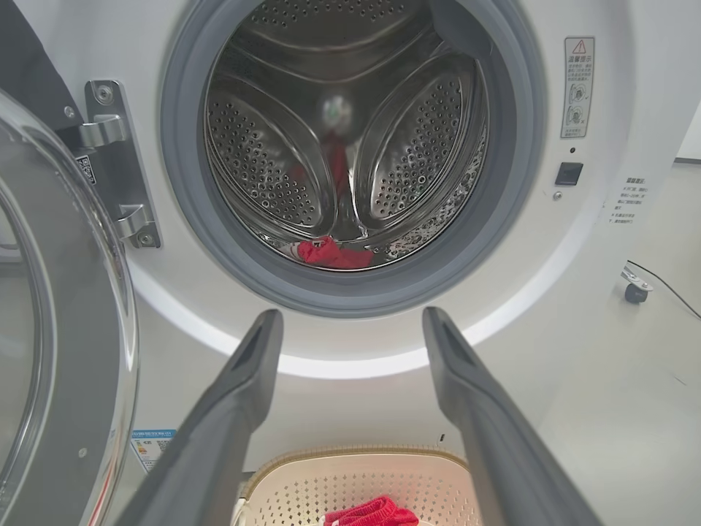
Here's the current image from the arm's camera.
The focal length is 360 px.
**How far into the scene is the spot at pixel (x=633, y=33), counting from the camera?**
26.2 cm or so.

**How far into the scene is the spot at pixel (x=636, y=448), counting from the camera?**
60.1 cm or so.

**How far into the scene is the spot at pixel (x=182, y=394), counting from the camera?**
41.5 cm or so.

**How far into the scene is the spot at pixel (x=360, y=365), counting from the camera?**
42.4 cm or so.

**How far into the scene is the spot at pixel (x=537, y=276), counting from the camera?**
38.0 cm or so.

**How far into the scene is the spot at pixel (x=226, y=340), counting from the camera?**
38.7 cm or so.

